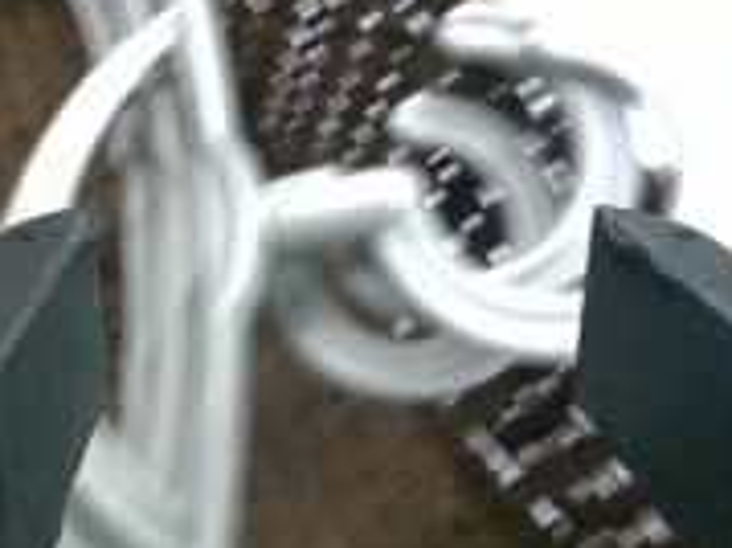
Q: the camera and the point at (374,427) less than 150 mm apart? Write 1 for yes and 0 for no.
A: 0
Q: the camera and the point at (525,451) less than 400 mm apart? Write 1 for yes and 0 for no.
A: 1
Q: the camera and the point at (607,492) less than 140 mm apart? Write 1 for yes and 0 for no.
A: 0
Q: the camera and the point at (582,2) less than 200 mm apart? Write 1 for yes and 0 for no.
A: 0
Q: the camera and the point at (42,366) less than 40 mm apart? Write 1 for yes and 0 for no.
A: 0
